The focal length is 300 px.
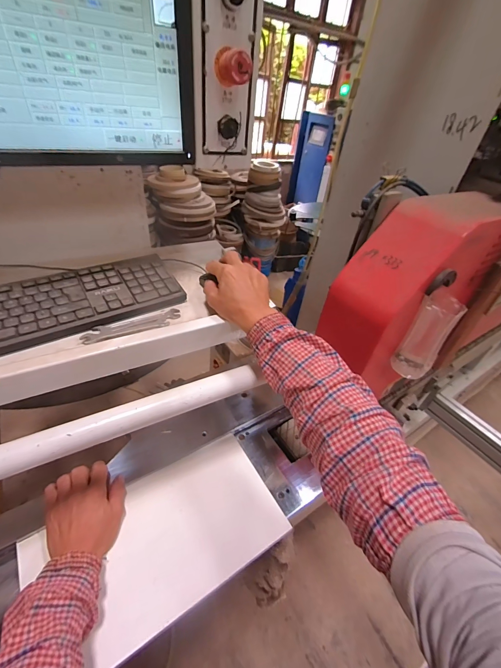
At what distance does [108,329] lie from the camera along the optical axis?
442 mm

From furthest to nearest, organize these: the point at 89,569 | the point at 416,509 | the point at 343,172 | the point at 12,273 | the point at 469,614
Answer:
the point at 343,172, the point at 12,273, the point at 89,569, the point at 416,509, the point at 469,614

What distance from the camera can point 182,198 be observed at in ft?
6.037

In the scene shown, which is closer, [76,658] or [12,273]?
[76,658]

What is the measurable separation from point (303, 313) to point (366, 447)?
784 mm

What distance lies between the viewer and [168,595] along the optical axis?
40.2cm

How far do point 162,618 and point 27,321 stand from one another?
1.411ft

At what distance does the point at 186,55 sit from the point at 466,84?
49.9 cm

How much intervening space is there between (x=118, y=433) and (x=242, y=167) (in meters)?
2.595

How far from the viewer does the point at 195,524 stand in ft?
1.545

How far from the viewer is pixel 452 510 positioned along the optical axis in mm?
277

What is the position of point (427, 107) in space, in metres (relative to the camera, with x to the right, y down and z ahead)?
(0.346, -0.442, 0.584)

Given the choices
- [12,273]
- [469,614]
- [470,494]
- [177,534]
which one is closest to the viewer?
[469,614]

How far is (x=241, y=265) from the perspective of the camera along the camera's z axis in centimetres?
47.4

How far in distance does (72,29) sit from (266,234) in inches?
84.15

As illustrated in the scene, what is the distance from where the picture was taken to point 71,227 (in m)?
0.529

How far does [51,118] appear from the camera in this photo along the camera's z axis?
356 mm

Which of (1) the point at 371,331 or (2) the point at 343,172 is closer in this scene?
(1) the point at 371,331

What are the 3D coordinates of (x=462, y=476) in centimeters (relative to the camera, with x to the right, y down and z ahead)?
(102.0, 68.3, 143.8)

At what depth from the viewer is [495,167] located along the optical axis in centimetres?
59.4

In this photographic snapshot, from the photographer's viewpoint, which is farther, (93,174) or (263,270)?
(263,270)

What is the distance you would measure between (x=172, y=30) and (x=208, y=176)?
1941 millimetres

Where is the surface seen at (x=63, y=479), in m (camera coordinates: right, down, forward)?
(-0.296, 0.230, 0.474)
